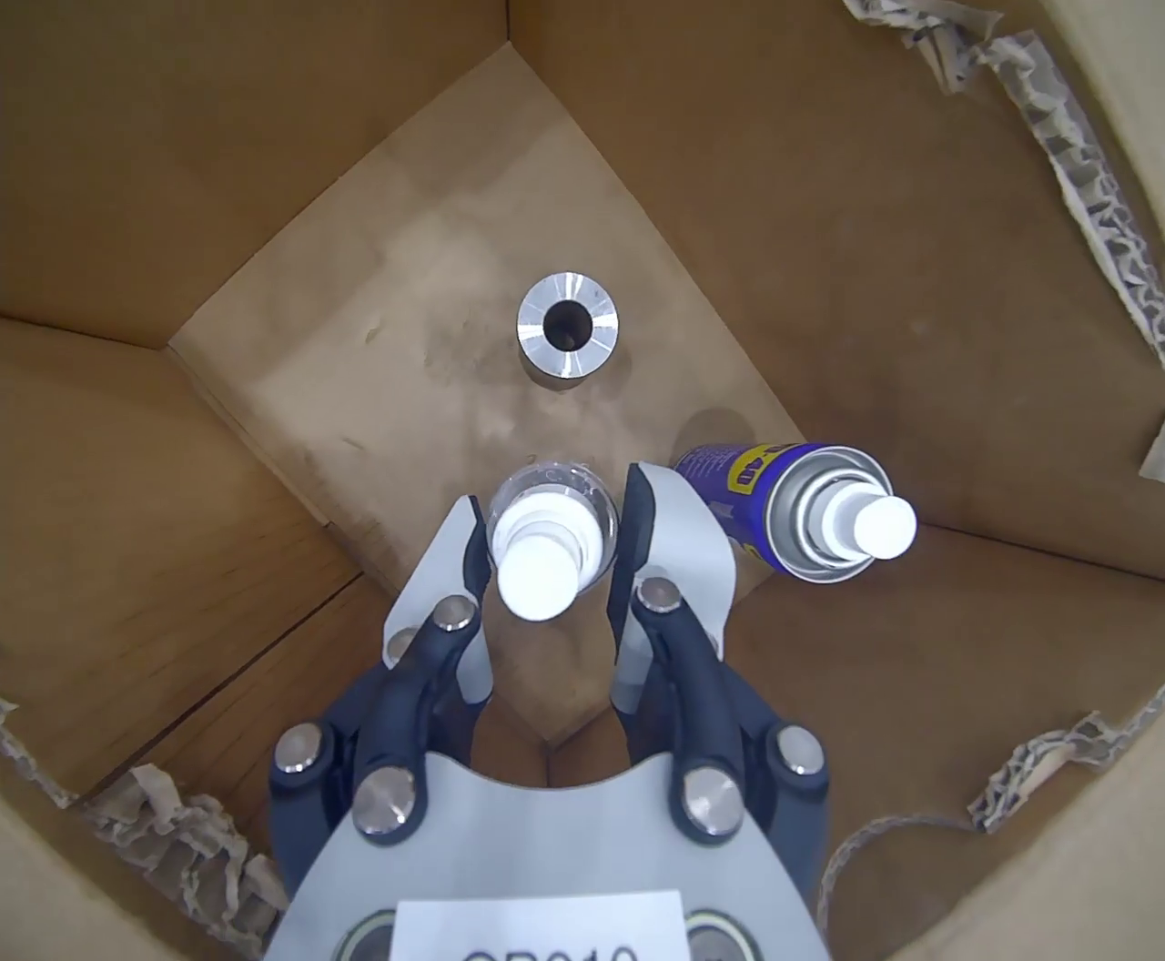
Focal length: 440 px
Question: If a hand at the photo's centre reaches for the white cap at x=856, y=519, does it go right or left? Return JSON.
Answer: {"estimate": "right"}

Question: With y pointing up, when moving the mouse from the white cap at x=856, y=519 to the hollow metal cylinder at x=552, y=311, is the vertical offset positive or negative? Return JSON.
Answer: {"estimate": "positive"}

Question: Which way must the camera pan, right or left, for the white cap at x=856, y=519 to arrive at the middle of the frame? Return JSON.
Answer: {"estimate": "right"}

